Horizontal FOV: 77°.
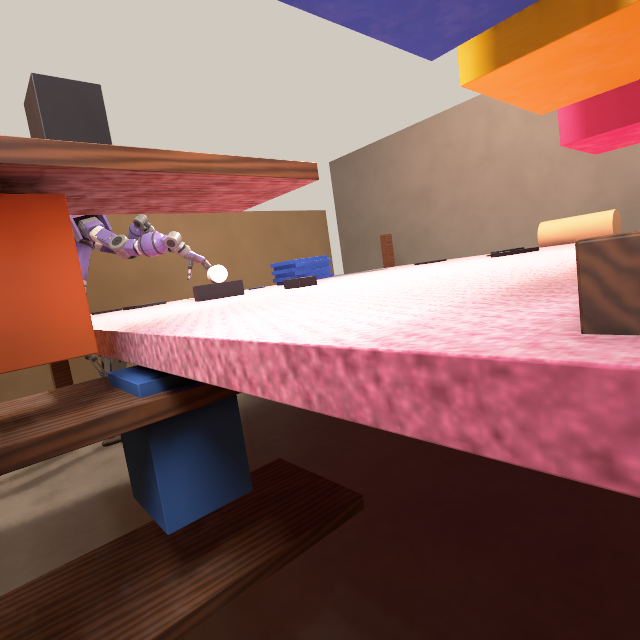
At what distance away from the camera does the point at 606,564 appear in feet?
3.284

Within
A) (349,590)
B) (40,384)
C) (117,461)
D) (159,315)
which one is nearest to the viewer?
(159,315)

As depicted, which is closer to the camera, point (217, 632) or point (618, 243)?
point (618, 243)

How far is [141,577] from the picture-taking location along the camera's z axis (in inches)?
25.02

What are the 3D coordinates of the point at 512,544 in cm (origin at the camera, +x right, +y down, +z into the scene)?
(52.9, 61.7, 111.3)

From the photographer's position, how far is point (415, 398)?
8.46 inches

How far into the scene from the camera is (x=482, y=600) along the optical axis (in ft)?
3.115

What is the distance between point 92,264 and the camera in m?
3.109

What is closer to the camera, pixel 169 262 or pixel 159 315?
pixel 159 315

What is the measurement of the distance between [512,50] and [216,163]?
42.6 cm

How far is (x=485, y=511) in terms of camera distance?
1268 mm

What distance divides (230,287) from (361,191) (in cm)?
286.1

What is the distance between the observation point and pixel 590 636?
32.61 inches

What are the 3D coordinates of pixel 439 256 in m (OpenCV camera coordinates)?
(1.048, -0.557, 3.551)

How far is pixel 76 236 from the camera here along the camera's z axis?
2.165 meters

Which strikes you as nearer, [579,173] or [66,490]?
[66,490]

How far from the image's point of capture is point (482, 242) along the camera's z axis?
3239mm

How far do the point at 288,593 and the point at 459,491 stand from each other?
668 mm

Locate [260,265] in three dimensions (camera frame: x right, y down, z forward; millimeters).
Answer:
(-602, -551, 4092)

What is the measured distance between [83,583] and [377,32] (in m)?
0.883

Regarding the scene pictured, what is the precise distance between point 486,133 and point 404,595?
311.9 centimetres

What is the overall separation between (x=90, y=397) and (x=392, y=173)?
3637mm

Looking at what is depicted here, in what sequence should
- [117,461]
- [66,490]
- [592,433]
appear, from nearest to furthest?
[592,433]
[66,490]
[117,461]
